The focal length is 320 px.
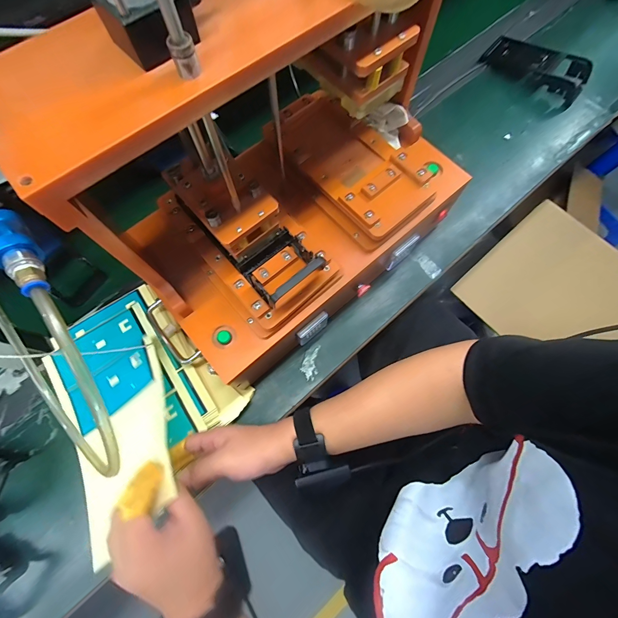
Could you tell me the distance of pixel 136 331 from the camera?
1.546ft

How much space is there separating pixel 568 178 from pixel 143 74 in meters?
1.60

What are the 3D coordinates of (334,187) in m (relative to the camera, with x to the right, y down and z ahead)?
(0.034, -0.163, 0.422)

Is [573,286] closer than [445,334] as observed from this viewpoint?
No

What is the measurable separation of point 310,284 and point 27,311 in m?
0.43

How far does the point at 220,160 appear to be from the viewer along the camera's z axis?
27.5 centimetres

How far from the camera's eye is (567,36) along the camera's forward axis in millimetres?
900

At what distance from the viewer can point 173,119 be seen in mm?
204

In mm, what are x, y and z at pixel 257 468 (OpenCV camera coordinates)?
(-57, 176, 349)

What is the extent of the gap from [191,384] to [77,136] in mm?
329

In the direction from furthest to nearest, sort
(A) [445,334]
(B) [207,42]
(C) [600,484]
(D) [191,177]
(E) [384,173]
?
(A) [445,334] > (E) [384,173] > (D) [191,177] > (B) [207,42] > (C) [600,484]

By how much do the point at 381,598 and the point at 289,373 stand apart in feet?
0.92

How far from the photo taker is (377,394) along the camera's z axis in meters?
0.35

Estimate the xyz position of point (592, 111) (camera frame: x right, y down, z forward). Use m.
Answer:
(0.633, -0.441, 0.705)

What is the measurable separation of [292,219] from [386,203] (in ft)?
0.41

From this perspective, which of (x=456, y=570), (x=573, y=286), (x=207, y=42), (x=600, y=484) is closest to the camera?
(x=600, y=484)

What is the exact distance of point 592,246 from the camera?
0.91 m

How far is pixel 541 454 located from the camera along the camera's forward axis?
0.24m

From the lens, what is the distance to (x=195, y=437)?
38.7 centimetres

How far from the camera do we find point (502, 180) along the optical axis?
629mm

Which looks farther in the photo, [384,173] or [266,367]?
[266,367]

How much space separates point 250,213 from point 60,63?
178 millimetres

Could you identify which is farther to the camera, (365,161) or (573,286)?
(573,286)
